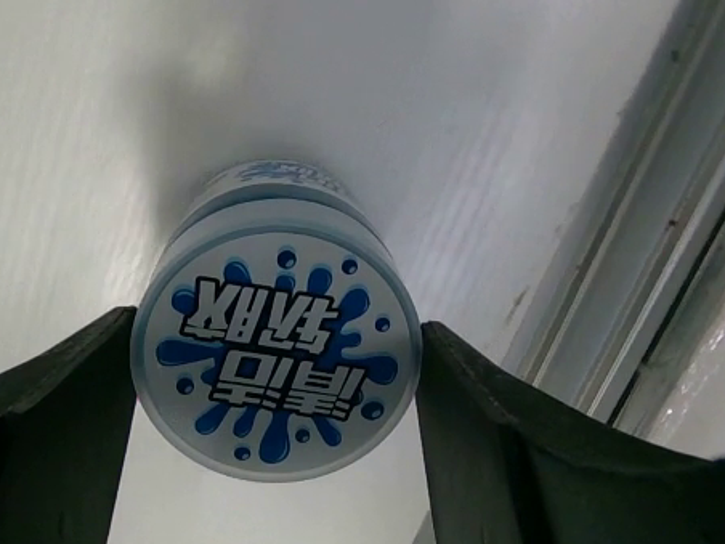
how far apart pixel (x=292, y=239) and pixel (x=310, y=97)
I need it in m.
0.085 m

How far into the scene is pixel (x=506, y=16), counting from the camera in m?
0.198 m

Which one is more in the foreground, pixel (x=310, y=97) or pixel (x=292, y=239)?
Pixel (x=292, y=239)

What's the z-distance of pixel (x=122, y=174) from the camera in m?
0.195 m

